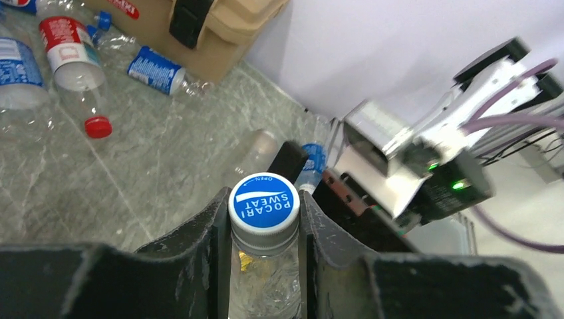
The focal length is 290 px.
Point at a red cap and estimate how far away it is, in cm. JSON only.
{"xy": [96, 124], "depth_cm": 39.1}
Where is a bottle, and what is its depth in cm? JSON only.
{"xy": [73, 43], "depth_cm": 41.2}
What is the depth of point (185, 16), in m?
0.442
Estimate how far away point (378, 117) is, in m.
0.187
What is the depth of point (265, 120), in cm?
64.0
